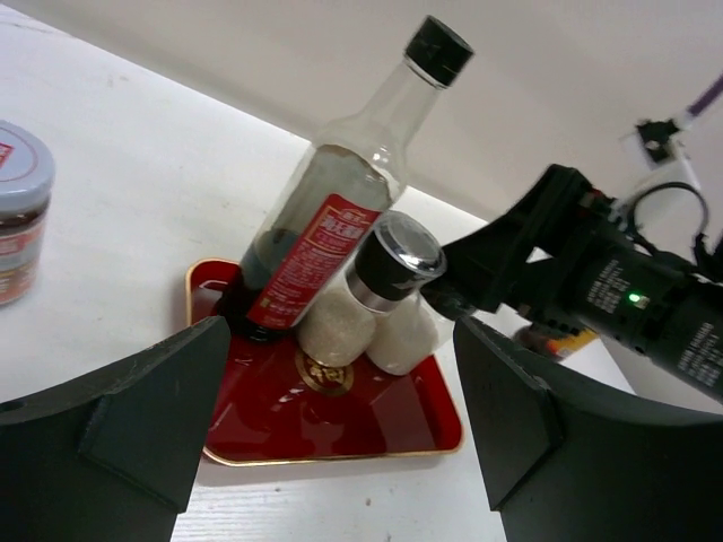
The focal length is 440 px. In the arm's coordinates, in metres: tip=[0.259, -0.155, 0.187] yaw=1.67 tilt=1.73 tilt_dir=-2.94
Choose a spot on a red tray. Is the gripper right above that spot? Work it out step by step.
Red tray: at (287, 409)
Where the gripper would land: (173, 511)
Error right in the image: about 0.057 m
Error up in the image: about 0.084 m
Image right, in the arm's axes = (cos(yaw), sin(yaw)) = (cos(1.67), sin(1.67)) = (-0.099, 0.995)
Image up, in the arm's axes = (-sin(yaw), cos(yaw)) = (-0.995, -0.099)
Move = error right * image right + error up * image up = 0.057 * (-0.099, 0.995) + 0.084 * (-0.995, -0.099) = (-0.089, 0.048) m
Target = tip + move = (0.259, -0.155) + (-0.089, 0.048) = (0.170, -0.107) m
Distance to move = sqrt((-0.089)^2 + 0.048^2) = 0.101 m
Lined up (within 0.02 m)? 0.101 >= 0.02, so no
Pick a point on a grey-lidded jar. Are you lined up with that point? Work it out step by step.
Grey-lidded jar: at (400, 256)
Where the gripper would land: (173, 511)
Error right in the image: about 0.067 m
Error up in the image: about 0.131 m
Image right, in the arm's axes = (cos(yaw), sin(yaw)) = (cos(1.67), sin(1.67)) = (-0.099, 0.995)
Image up, in the arm's axes = (-sin(yaw), cos(yaw)) = (-0.995, -0.099)
Move = error right * image right + error up * image up = 0.067 * (-0.099, 0.995) + 0.131 * (-0.995, -0.099) = (-0.137, 0.054) m
Target = tip + move = (0.259, -0.155) + (-0.137, 0.054) = (0.122, -0.101) m
Distance to move = sqrt((-0.137)^2 + 0.054^2) = 0.147 m
Lined up (within 0.02 m)? 0.147 >= 0.02, so no
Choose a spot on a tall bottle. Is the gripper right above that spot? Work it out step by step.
Tall bottle: at (350, 177)
Where the gripper would land: (173, 511)
Error right in the image: about 0.006 m
Error up in the image: about 0.125 m
Image right, in the arm's axes = (cos(yaw), sin(yaw)) = (cos(1.67), sin(1.67)) = (-0.099, 0.995)
Image up, in the arm's axes = (-sin(yaw), cos(yaw)) = (-0.995, -0.099)
Move = error right * image right + error up * image up = 0.006 * (-0.099, 0.995) + 0.125 * (-0.995, -0.099) = (-0.125, -0.006) m
Target = tip + move = (0.259, -0.155) + (-0.125, -0.006) = (0.134, -0.161) m
Distance to move = sqrt((-0.125)^2 + (-0.006)^2) = 0.125 m
Lined up (within 0.02 m)? 0.125 >= 0.02, so no
